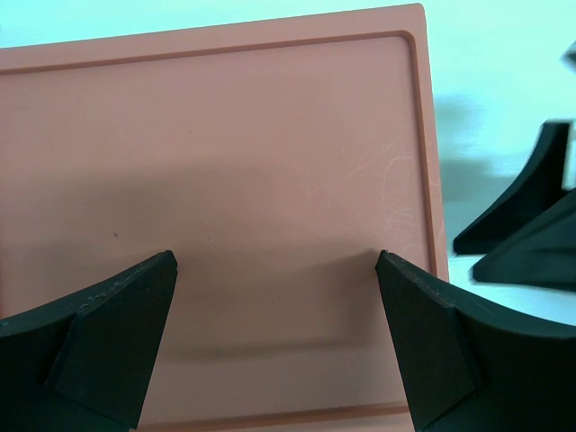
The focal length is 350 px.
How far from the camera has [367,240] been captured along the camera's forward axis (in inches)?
5.92

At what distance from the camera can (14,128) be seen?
0.500 feet

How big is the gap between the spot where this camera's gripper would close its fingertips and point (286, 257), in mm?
5

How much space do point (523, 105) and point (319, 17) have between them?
313 mm

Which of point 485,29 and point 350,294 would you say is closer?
point 350,294

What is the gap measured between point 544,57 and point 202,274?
1.347 ft

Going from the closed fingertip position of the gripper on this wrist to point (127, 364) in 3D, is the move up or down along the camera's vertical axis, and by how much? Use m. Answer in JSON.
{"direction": "down", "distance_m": 0.026}

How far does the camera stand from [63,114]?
15.2 cm

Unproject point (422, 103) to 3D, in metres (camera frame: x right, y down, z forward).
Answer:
(0.055, -0.047, 0.147)

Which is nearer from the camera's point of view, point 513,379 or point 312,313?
point 513,379

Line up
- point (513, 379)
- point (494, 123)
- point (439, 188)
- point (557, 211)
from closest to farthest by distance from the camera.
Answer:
point (513, 379) → point (439, 188) → point (557, 211) → point (494, 123)

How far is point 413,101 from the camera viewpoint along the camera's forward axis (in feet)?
0.49

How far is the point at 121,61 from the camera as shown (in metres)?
0.15

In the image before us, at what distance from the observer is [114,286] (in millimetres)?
104

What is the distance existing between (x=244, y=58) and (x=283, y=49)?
17 mm

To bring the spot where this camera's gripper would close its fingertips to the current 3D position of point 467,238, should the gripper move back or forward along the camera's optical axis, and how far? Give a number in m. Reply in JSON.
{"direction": "forward", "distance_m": 0.129}

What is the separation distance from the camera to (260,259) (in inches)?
5.99

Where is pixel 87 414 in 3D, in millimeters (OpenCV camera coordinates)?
(-50, 48, 85)

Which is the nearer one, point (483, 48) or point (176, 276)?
point (176, 276)

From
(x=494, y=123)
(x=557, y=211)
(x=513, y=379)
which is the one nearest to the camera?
(x=513, y=379)

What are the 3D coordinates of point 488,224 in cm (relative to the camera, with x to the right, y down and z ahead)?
(15.3, 0.6, 27.2)

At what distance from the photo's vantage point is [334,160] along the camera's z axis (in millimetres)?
150

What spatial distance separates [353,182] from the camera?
150 millimetres

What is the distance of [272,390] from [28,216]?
0.13m

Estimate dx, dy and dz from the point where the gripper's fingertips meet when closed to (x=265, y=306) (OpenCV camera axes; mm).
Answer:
(-4, 20, 3)

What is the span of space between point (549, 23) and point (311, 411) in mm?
434

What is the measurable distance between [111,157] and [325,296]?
0.363ft
